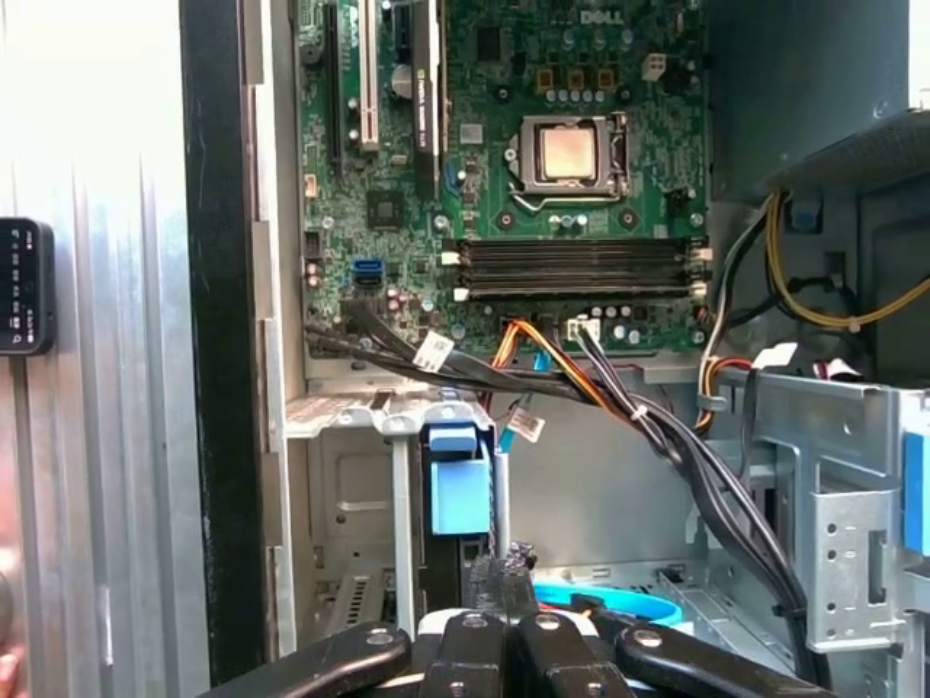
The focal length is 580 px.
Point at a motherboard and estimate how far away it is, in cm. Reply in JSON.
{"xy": [502, 159], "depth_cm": 34.4}
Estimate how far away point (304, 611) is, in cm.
30.4
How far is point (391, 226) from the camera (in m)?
0.339
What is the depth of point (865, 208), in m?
0.367
